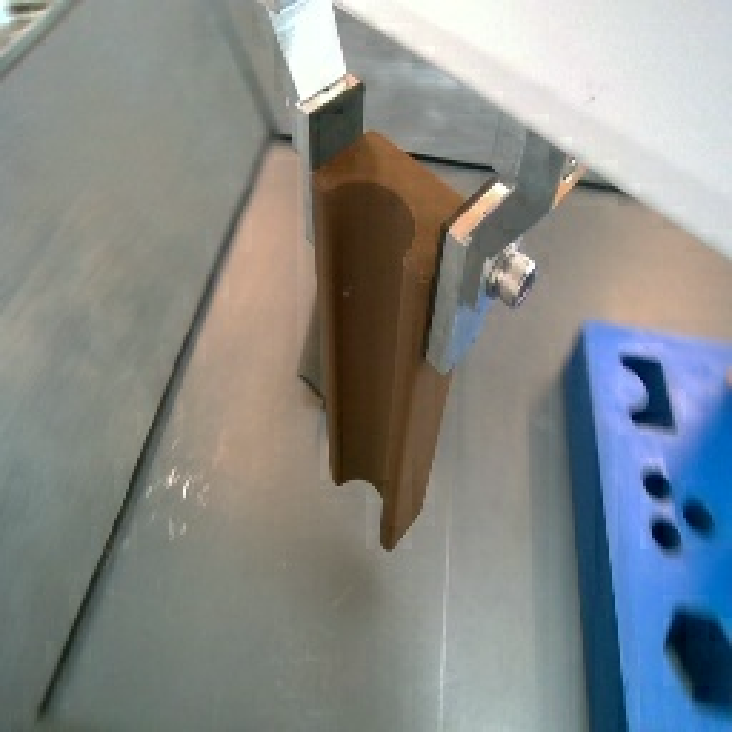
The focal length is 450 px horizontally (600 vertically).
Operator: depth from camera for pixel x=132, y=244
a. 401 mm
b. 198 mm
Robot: a. 401 mm
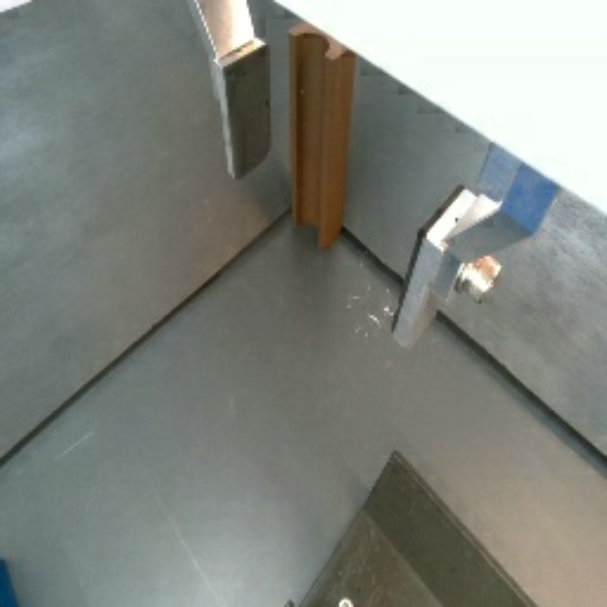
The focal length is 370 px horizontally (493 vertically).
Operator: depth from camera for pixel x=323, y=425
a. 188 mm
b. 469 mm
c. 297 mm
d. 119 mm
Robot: c. 297 mm
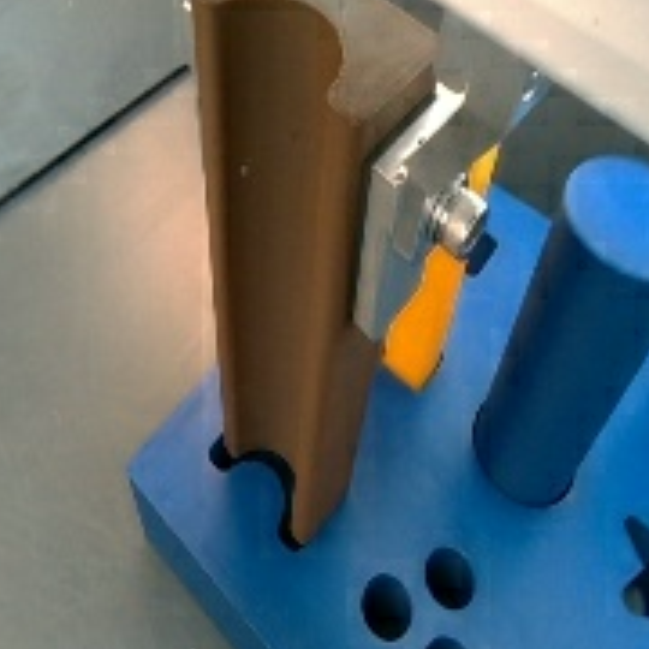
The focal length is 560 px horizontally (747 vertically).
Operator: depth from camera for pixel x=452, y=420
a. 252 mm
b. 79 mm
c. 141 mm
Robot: a. 252 mm
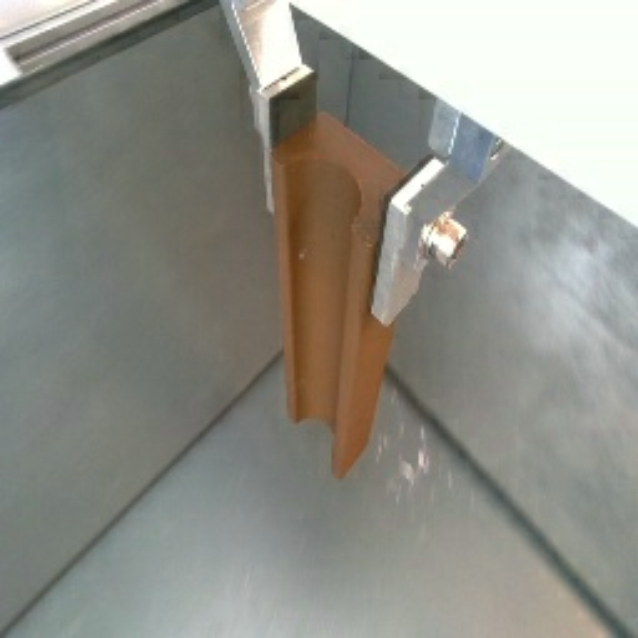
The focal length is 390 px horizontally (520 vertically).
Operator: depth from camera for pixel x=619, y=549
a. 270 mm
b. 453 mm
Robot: a. 270 mm
